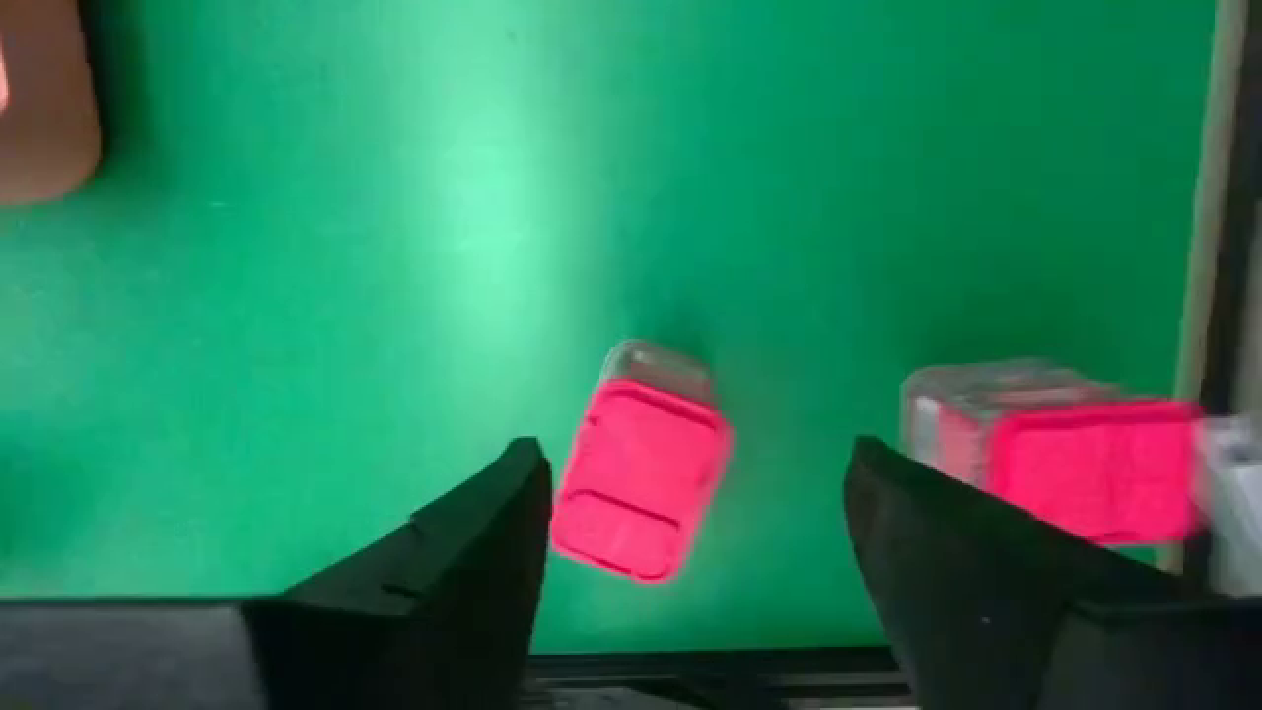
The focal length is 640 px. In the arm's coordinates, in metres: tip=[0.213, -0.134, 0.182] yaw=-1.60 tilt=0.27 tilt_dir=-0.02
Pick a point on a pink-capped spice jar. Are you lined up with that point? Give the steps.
Pink-capped spice jar: pixel (651, 452)
Where the gripper would land: (671, 398)
Error right in the image ≈ -0.007 m
Error up in the image ≈ -0.017 m
Image right, in the arm's axes = (cos(yaw), sin(yaw)) = (cos(-1.60), sin(-1.60)) = (-0.029, -1.000)
Image up, in the arm's axes = (-sin(yaw), cos(yaw)) = (1.000, -0.029)
Move = error right * image right + error up * image up = -0.007 * (-0.029, -1.000) + (-0.017) * (1.000, -0.029) = (-0.017, 0.007) m
New position = tip + move = (0.213, -0.134) + (-0.017, 0.007) = (0.196, -0.127) m
Distance to move = sqrt((-0.017)^2 + 0.007^2) = 0.018 m
Lined up (within 0.02 m)? 0.018 < 0.02, so yes
